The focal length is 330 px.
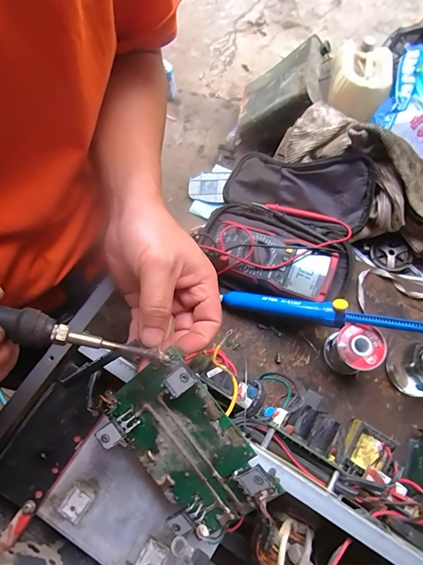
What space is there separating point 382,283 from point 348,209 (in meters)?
0.128

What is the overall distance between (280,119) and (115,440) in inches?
57.29

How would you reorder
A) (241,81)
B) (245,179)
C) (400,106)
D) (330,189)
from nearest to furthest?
1. (330,189)
2. (245,179)
3. (400,106)
4. (241,81)

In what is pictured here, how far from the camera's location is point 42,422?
0.293 metres

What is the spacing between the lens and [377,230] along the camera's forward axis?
0.509 metres

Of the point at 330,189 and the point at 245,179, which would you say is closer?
the point at 330,189

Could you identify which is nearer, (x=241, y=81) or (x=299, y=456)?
(x=299, y=456)

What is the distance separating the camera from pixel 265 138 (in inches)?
58.54

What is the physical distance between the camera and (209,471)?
22.8 cm

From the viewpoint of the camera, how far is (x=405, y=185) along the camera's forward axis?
463 millimetres

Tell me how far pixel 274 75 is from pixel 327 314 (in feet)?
4.828

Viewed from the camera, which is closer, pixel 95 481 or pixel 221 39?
pixel 95 481

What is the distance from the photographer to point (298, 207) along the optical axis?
52.9 cm

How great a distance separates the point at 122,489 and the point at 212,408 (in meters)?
0.141

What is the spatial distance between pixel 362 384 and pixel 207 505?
0.317m

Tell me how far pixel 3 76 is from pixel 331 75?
150.5cm

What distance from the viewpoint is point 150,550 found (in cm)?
26.7

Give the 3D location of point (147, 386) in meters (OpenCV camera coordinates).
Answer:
(-0.047, 0.078, 0.240)

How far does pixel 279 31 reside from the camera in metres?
2.327

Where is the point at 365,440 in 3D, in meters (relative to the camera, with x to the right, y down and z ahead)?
(0.148, 0.152, 0.294)

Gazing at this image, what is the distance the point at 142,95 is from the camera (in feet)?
1.106

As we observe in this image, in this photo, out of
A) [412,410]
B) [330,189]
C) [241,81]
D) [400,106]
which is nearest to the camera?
[412,410]

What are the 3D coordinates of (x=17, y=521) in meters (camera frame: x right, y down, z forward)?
(-0.164, 0.203, 0.270)
